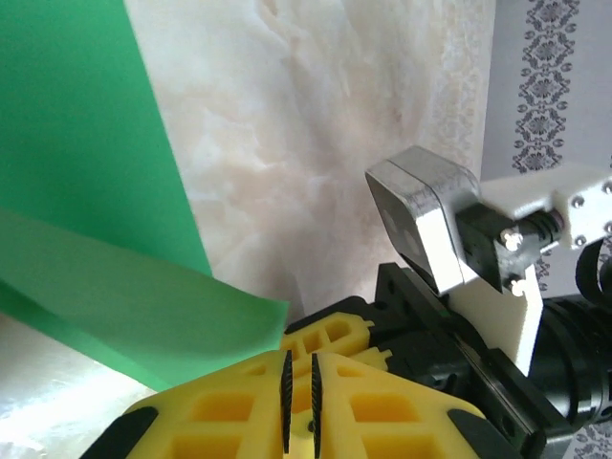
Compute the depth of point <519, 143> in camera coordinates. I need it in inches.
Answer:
Roughly 25.0 inches
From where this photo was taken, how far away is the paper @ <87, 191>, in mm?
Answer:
Roughly 99 millimetres
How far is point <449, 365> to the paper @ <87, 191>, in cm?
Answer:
Roughly 12.7 centimetres
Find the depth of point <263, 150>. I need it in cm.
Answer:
Roughly 15.6 centimetres
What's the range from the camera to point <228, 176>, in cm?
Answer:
Roughly 14.1 centimetres
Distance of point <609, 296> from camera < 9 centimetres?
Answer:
No
